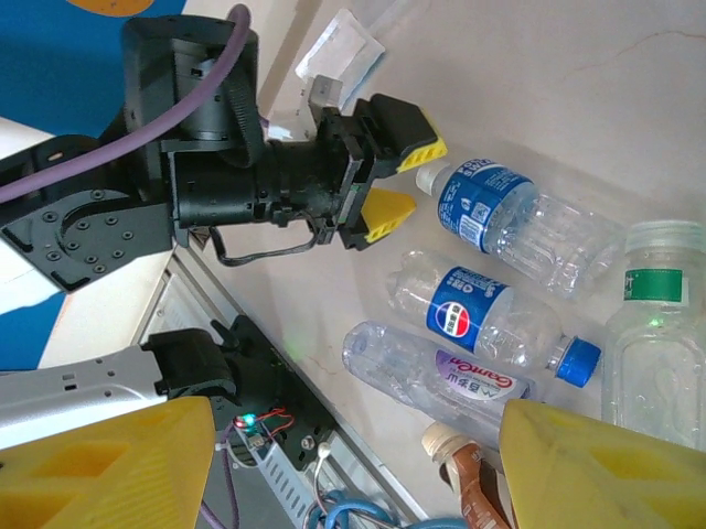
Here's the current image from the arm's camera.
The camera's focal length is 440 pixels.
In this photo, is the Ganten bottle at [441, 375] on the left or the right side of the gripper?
Right
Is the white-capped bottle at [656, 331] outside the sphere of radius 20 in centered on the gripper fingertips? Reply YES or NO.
NO
